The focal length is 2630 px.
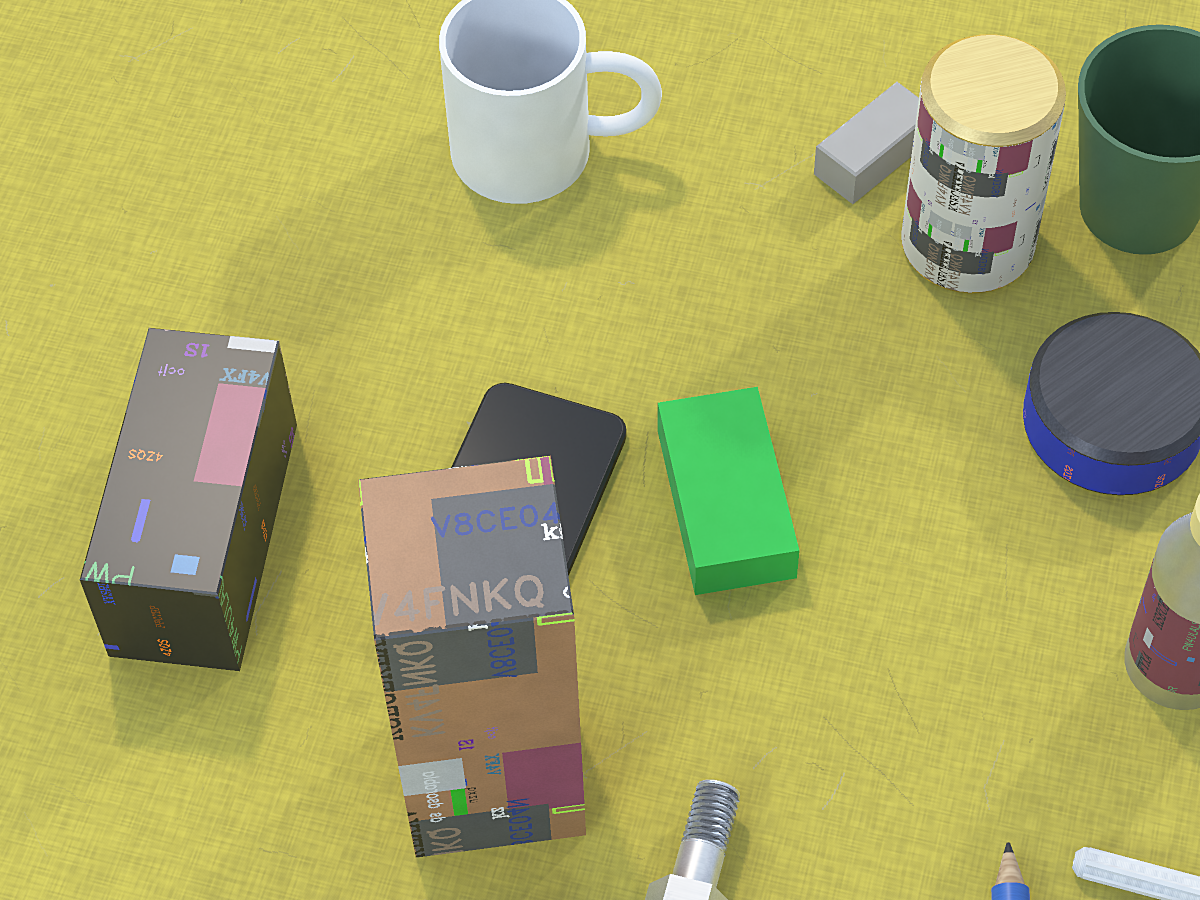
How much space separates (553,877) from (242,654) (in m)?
0.18

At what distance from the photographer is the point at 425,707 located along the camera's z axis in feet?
3.33

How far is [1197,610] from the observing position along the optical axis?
1092mm

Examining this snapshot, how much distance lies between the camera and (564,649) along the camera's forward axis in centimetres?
99.2

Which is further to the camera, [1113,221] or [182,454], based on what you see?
[1113,221]

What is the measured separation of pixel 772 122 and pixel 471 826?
42.6 cm

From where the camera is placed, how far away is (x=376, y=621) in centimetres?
97.0

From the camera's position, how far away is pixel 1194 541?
3.540 feet

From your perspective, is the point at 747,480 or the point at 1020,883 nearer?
the point at 1020,883

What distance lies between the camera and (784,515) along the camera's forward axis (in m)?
1.19

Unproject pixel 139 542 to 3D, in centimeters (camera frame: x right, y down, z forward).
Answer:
(-19.9, 4.0, 113.7)

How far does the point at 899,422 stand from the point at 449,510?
1.065 ft

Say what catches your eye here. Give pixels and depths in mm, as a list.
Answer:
- box (477, 652): 985 mm

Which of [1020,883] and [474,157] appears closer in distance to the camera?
[1020,883]

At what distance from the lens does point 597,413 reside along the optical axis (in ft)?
4.08

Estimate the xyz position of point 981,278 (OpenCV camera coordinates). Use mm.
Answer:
(184, -83, 1273)

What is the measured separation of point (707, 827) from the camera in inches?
43.87

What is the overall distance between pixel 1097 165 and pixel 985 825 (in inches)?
12.84
